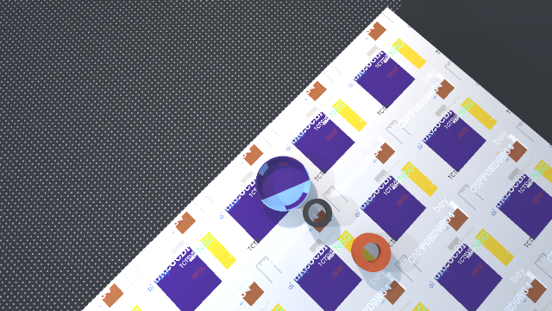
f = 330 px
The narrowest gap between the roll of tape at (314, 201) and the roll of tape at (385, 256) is 54 millimeters.
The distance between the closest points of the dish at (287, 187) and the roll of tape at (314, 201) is 6 millimeters.
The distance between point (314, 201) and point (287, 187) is 53 millimeters.
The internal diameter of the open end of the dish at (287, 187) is 90 millimeters.
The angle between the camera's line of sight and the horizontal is 81 deg.
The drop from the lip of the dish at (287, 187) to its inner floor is 14 millimeters.
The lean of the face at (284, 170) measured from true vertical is 90 deg.
